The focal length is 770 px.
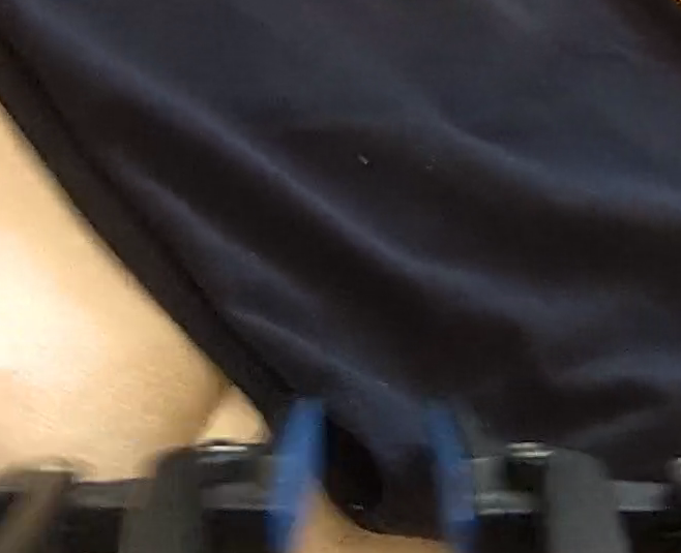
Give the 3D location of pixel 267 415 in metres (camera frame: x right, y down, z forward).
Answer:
(-0.017, 0.032, 0.175)

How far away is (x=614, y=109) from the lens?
0.812 ft

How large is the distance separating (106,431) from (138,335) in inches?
0.96

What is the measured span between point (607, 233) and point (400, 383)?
0.256ft

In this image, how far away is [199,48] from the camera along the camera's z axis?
0.686ft

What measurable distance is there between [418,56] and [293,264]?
0.085 metres

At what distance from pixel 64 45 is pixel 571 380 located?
0.523 feet

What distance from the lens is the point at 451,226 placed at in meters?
0.207

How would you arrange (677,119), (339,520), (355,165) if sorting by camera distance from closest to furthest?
(339,520)
(355,165)
(677,119)

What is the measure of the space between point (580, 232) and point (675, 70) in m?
0.111

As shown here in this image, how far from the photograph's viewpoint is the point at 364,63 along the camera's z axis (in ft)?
0.731

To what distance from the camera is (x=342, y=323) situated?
0.187 meters

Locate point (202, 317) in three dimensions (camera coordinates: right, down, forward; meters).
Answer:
(-0.032, 0.010, 0.180)

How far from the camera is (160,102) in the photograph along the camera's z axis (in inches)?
7.55

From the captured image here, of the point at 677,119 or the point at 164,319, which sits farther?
the point at 677,119

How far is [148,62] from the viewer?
7.96 inches

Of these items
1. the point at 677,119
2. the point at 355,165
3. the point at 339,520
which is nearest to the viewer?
the point at 339,520

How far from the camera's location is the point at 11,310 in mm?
170

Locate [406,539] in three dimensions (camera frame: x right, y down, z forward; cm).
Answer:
(1.4, 5.7, 16.2)

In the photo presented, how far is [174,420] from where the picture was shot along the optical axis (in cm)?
17.3

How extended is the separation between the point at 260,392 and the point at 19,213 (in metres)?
0.074

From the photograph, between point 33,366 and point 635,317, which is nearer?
point 33,366

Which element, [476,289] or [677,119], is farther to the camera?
[677,119]
